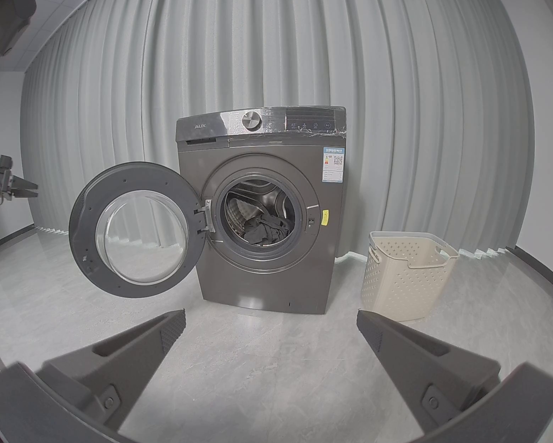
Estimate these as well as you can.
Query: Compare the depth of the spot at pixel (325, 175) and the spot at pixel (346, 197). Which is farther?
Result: spot at pixel (346, 197)
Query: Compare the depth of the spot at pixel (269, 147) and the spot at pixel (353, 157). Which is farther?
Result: spot at pixel (353, 157)
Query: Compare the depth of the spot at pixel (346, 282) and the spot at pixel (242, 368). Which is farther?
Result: spot at pixel (346, 282)
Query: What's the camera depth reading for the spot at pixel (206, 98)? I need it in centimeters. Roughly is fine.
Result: 100
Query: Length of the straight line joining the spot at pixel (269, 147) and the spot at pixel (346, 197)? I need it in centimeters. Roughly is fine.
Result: 71
